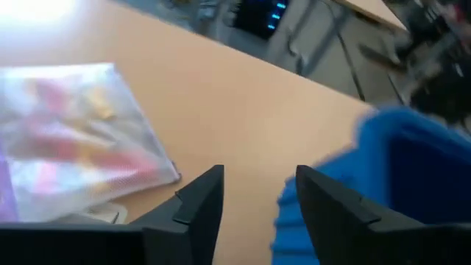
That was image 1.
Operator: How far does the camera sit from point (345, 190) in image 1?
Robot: Roughly 7.8 centimetres from the viewpoint.
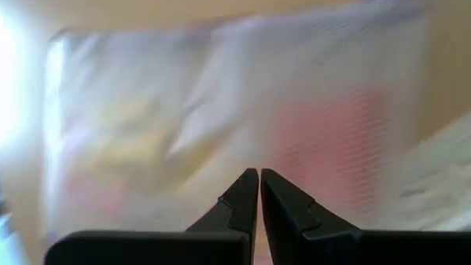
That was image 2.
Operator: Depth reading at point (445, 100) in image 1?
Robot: I'd say 241.2 centimetres.
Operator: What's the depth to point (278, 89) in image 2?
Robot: Maybe 18.0 centimetres.
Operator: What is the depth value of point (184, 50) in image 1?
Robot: I'd say 67.6 centimetres.
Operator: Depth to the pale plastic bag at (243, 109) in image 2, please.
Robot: The depth is 19.0 centimetres.
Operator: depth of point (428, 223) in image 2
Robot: Its depth is about 14.4 centimetres.
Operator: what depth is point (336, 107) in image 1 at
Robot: Depth: 77.9 centimetres.
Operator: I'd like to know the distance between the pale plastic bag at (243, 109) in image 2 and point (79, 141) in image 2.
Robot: I'd say 17.4 centimetres.
